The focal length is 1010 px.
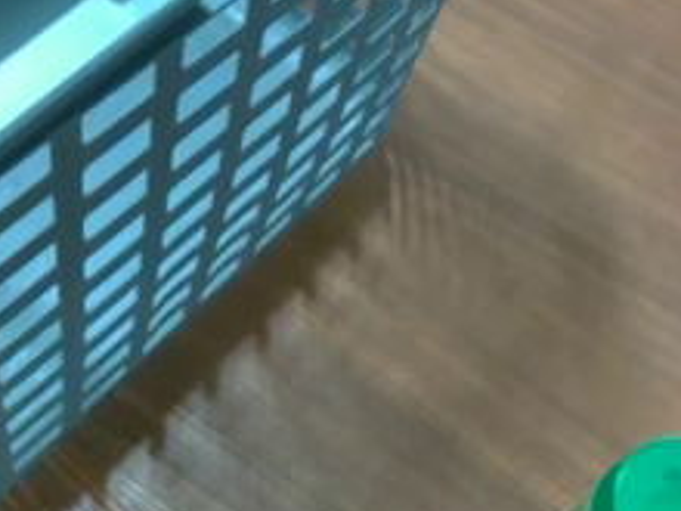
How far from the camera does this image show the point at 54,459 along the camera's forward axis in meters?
0.437

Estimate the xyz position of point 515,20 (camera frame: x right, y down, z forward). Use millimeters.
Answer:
(108, -145, 648)

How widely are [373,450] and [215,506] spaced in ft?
0.258

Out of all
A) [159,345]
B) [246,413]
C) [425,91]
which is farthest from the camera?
[425,91]

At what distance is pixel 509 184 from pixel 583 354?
11.0 cm

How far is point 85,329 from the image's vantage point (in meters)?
0.337

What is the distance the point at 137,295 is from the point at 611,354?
0.871 feet

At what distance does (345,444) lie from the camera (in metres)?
0.465

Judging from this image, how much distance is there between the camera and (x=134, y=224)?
0.309 m

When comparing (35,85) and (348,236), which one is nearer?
(35,85)

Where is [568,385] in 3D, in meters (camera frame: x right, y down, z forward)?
(0.113, 0.065, 0.502)

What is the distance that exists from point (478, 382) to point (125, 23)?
326mm

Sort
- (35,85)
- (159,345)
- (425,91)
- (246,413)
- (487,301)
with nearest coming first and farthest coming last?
1. (35,85)
2. (159,345)
3. (246,413)
4. (487,301)
5. (425,91)

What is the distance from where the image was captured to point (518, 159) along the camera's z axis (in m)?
0.582

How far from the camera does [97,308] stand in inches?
13.10

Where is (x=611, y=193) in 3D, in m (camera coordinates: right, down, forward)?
(0.152, -0.034, 0.579)

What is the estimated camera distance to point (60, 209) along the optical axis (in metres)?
0.260

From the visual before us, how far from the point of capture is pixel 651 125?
2.017ft

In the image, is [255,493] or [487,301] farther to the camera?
[487,301]

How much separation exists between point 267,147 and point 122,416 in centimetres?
16.2

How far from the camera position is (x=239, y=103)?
1.035ft

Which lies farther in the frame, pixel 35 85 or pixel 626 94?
pixel 626 94

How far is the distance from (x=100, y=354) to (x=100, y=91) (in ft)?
0.571
